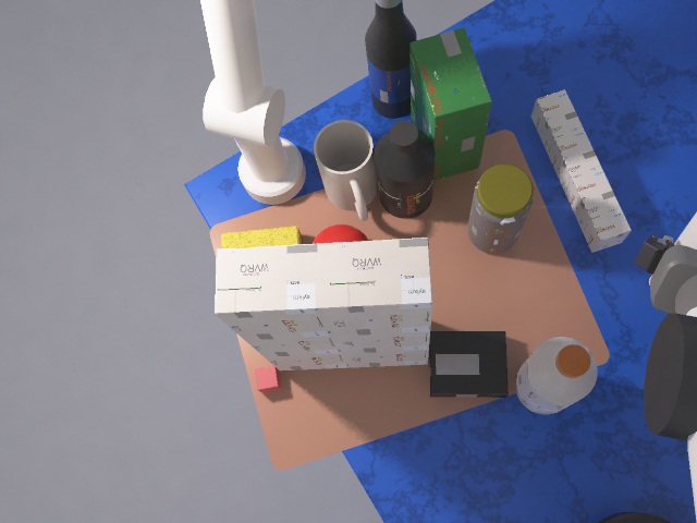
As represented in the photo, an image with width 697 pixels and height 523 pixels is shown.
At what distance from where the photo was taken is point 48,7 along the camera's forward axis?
6.643 feet

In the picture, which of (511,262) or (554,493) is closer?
(554,493)

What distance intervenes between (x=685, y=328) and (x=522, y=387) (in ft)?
0.978

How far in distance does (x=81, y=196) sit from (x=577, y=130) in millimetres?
1341

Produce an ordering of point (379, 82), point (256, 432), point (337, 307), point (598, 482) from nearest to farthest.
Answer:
point (337, 307), point (598, 482), point (379, 82), point (256, 432)

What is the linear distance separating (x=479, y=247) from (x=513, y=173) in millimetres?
133

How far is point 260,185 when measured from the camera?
3.032 feet

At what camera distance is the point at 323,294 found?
0.598m

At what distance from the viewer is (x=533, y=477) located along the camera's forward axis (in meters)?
0.827

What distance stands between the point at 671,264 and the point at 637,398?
0.790 ft

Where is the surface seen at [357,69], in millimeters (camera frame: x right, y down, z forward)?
(24, -491, 1881)

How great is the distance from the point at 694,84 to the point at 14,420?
60.55 inches

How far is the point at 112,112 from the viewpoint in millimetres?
1907

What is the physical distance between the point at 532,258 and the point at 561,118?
0.176 metres

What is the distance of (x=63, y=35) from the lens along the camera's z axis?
199.2 cm

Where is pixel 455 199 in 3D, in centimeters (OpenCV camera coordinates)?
(13.6, -7.8, 93.3)

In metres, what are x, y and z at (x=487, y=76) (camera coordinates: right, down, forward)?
(0.185, -0.246, 0.981)

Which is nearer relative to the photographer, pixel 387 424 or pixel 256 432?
pixel 387 424

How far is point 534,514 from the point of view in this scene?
815 mm

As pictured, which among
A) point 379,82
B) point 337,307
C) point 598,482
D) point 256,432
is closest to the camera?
point 337,307

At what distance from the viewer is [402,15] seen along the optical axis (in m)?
0.802

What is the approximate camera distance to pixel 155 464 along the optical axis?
1631mm
